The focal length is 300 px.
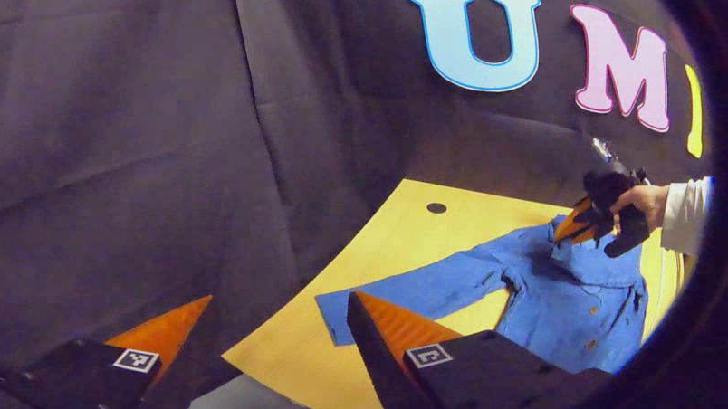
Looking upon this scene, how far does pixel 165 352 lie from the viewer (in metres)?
0.074

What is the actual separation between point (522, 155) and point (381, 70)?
0.458 meters

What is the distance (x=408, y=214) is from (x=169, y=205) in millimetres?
574

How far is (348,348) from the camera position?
39.3 centimetres

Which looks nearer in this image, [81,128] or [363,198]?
[81,128]

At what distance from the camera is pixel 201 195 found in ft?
2.010

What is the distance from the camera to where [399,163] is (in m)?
0.865

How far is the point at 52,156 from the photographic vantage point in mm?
294

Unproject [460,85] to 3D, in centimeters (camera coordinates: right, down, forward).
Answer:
(26.0, -31.7, 64.3)

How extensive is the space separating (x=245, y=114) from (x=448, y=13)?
0.599 metres

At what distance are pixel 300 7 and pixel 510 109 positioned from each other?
2.130 ft

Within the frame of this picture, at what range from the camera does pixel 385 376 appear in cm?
9.2

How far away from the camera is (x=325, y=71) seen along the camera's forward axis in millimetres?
749

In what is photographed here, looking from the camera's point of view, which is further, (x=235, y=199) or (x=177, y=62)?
(x=235, y=199)

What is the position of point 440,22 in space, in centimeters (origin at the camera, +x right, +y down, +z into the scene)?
(22.3, -47.3, 55.5)

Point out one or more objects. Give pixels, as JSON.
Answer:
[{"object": "white sleeve", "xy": [686, 216]}]

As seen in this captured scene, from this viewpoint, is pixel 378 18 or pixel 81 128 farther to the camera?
pixel 378 18

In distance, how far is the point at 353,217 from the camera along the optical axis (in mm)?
1025
